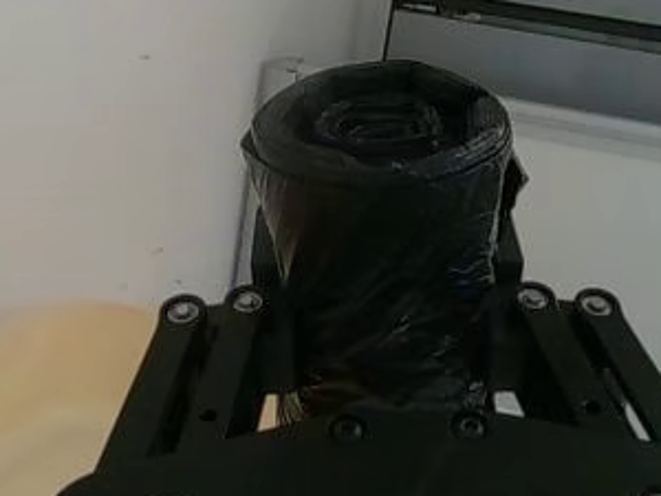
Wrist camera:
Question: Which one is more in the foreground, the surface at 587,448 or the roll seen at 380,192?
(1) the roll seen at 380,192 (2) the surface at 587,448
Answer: (2)

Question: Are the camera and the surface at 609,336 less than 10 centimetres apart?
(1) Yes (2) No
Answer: (2)

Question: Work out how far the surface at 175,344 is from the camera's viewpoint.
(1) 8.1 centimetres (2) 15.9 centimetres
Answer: (2)

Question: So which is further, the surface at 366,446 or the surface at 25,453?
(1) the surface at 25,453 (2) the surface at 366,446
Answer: (1)

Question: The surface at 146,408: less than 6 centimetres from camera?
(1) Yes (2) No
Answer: (2)

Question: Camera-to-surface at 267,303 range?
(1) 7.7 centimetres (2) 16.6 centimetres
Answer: (2)

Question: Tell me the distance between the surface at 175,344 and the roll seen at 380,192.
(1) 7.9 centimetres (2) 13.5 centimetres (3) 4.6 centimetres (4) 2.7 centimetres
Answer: (3)

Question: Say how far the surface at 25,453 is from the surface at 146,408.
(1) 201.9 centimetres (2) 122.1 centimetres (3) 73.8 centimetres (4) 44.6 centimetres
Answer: (4)

